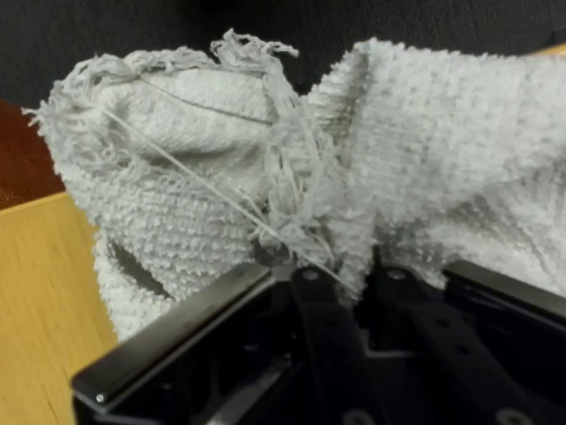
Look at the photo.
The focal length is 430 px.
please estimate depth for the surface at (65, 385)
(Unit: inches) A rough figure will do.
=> It's roughly 10 in from the lens.
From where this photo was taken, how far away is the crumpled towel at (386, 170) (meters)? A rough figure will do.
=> About 0.14 m.
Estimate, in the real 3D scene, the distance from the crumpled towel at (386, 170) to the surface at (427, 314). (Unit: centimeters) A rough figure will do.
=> Somewhere around 5 cm.
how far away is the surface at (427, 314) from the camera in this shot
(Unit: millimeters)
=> It's 101 mm away.
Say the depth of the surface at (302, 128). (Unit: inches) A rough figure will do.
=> 6 in or so.
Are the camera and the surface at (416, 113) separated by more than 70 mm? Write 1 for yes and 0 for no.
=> 1
